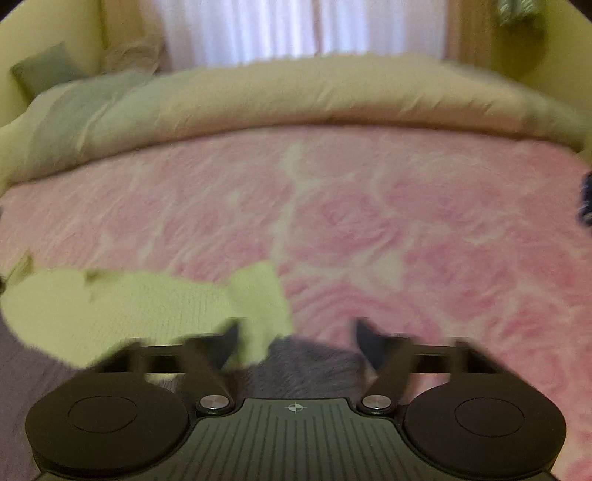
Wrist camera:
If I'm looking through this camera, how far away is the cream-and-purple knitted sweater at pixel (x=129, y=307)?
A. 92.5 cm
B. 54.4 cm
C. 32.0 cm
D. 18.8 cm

D. 18.8 cm

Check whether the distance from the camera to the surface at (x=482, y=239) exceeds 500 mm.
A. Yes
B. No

B. No

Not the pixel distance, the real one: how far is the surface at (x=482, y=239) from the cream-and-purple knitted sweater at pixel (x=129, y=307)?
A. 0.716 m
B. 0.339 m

B. 0.339 m

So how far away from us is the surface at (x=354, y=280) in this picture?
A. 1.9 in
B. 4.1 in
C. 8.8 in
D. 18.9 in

C. 8.8 in

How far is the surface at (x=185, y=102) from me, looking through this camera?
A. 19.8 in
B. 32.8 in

A. 19.8 in

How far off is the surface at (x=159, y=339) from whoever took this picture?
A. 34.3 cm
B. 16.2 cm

B. 16.2 cm

